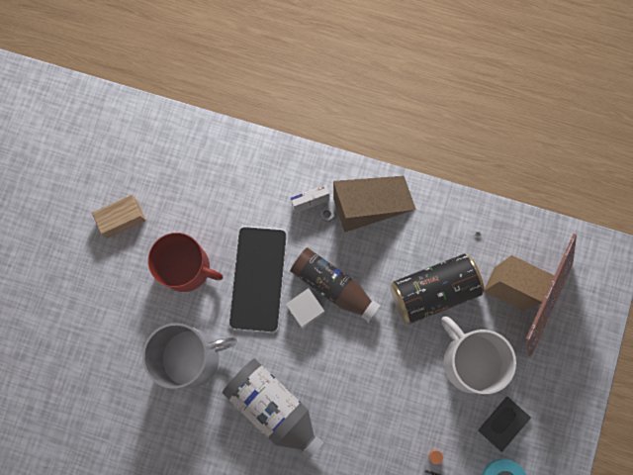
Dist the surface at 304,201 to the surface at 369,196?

around 97 millimeters

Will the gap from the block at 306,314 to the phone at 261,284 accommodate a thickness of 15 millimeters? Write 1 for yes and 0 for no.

0

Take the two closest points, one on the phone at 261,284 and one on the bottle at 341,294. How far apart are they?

around 12 millimeters

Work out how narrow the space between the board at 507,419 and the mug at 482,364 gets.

around 23 millimeters

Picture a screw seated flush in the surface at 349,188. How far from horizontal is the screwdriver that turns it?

around 48°

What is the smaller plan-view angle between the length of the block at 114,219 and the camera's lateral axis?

around 25°

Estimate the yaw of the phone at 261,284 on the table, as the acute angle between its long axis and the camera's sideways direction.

around 85°

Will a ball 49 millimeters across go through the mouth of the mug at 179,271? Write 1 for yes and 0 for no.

1

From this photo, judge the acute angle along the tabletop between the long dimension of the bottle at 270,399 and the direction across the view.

around 43°

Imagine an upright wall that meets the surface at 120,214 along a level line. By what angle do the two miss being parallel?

around 90°

